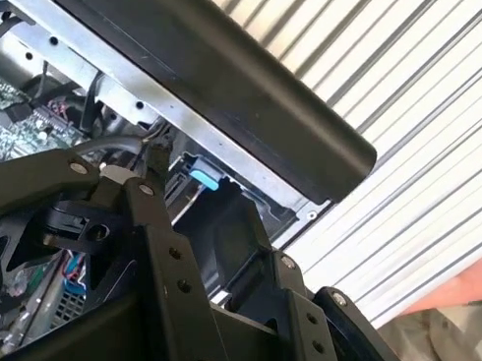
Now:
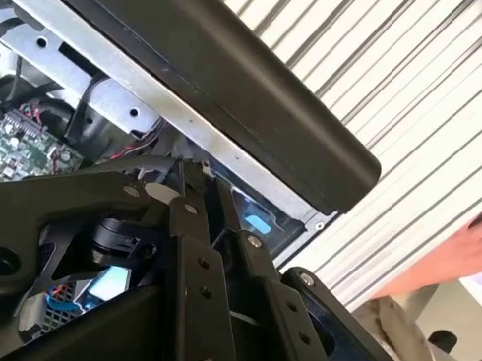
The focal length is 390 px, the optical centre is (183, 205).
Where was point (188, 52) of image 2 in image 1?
[164, 40]
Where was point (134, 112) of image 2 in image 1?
[140, 105]
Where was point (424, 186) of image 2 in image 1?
[466, 188]
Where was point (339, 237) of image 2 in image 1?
[370, 240]
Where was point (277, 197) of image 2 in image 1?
[264, 183]
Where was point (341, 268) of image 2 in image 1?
[372, 276]
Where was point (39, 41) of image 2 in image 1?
[52, 39]
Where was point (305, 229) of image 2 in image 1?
[297, 218]
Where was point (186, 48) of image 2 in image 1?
[162, 36]
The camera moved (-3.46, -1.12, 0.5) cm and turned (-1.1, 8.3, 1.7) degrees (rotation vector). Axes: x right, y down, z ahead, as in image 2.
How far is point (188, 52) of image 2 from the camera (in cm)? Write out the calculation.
Match in image 1: (164, 40)
Lens distortion: small
With the camera's turn undone = (164, 40) rotated by (1.1, -8.3, -1.7) degrees = (101, 29)
Parallax in x = 101 - 188 = -87 px
Pixels from centre = 101 - 183 = -82 px
Depth = (focal length · move right - pixels from centre · move ahead) / parallax = (390 · (-3.46) - (-82) · 0.5) / (-87) = (-1349.4 - (-41)) / (-87) = -1308.4 / (-87) = 15.0 cm
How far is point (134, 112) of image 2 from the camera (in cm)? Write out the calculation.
Match in image 1: (140, 105)
Lens distortion: small
With the camera's turn undone = (140, 105) rotated by (1.1, -8.3, -1.7) degrees = (78, 96)
Parallax in x = 78 - 134 = -56 px
Pixels from centre = 78 - 183 = -105 px
Depth = (focal length · move right - pixels from centre · move ahead) / parallax = (390 · (-3.46) - (-105) · 0.5) / (-56) = (-1349.4 - (-52.5)) / (-56) = -1296.9 / (-56) = 23.2 cm
